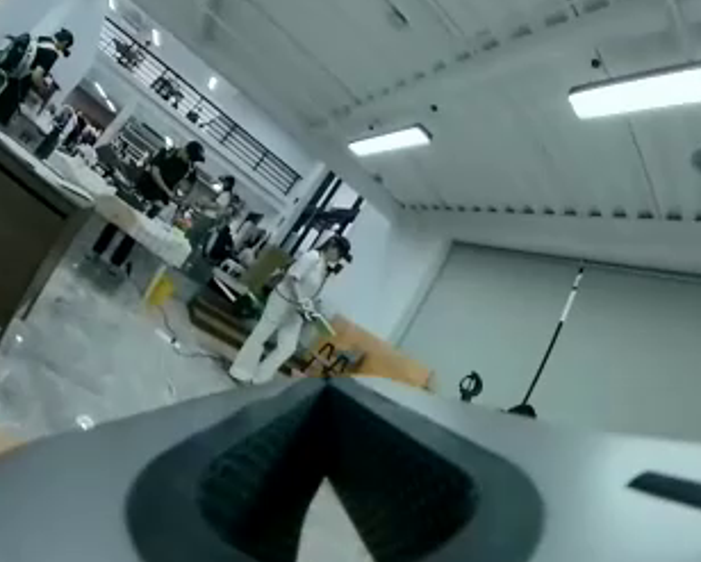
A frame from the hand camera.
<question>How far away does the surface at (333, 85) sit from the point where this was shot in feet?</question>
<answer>9.2 ft</answer>
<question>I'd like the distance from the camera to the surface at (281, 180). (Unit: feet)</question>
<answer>20.4 ft</answer>
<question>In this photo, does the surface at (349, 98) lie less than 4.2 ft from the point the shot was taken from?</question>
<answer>no</answer>
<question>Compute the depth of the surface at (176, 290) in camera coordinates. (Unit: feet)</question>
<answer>11.6 ft</answer>
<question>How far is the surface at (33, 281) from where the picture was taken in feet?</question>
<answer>3.1 ft</answer>
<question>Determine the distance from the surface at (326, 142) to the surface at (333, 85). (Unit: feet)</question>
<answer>3.7 ft</answer>
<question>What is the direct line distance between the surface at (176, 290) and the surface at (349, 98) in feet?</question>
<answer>9.0 ft</answer>
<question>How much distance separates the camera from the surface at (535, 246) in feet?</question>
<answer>9.9 ft</answer>
